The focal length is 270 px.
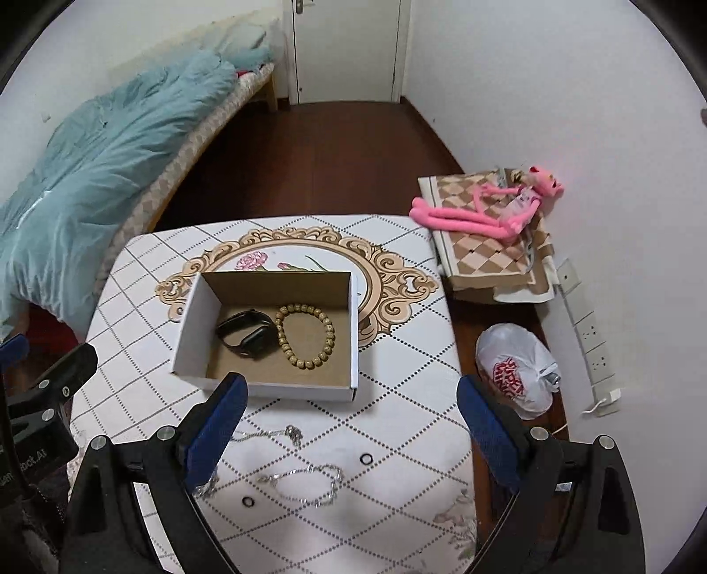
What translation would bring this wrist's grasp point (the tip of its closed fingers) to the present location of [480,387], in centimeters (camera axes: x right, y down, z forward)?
(4.8, -0.3, -3.7)

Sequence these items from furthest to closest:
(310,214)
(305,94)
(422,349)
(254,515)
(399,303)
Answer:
1. (305,94)
2. (310,214)
3. (399,303)
4. (422,349)
5. (254,515)

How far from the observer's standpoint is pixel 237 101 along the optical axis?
91.3 centimetres

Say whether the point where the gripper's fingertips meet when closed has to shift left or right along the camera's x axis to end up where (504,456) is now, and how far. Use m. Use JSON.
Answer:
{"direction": "right", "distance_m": 0.046}

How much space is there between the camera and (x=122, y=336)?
299 millimetres

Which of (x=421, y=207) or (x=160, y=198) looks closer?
(x=160, y=198)

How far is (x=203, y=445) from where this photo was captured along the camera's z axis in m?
0.067

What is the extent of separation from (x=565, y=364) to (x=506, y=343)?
0.725ft

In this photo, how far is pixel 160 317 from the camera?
0.320 meters

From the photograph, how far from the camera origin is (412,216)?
73.3 centimetres

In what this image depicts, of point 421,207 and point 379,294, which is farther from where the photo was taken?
point 421,207

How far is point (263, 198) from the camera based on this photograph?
112.2cm

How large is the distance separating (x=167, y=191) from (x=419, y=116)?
1737mm

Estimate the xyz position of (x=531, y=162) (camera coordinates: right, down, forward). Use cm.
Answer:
(58.6, -44.8, 65.8)

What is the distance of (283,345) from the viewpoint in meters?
0.300

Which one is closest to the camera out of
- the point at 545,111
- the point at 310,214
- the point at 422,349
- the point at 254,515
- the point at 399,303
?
the point at 254,515

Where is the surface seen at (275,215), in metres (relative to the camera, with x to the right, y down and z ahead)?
(-0.314, -0.354, 1.064)

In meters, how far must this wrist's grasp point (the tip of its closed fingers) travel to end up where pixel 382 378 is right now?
0.172

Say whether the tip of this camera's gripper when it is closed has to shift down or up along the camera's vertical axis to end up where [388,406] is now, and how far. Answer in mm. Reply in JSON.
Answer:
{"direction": "down", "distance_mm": 77}

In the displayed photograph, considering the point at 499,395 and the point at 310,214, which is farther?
the point at 310,214

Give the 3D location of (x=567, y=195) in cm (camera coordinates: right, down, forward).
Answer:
(60.2, -29.4, 54.0)

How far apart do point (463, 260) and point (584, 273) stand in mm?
357

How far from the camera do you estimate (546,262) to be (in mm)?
644

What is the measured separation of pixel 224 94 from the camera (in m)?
0.787

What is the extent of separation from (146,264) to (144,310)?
9.9 cm

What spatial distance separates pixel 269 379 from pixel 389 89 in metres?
2.401

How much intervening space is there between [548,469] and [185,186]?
5.386 feet
